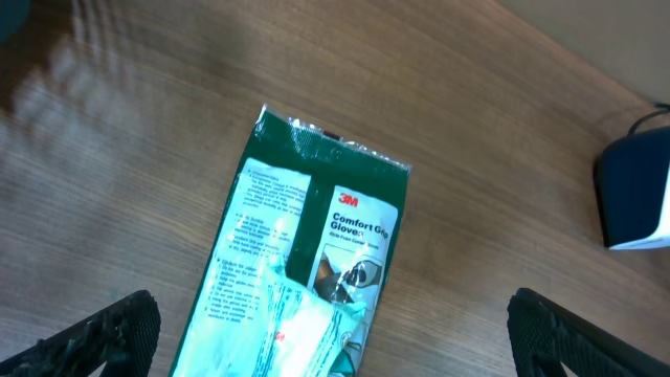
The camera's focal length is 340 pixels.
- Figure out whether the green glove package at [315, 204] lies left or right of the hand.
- left
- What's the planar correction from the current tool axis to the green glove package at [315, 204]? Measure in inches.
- 0.7 in to the left, then 2.1 in down
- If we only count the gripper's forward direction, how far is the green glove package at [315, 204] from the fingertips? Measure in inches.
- 6.3 in
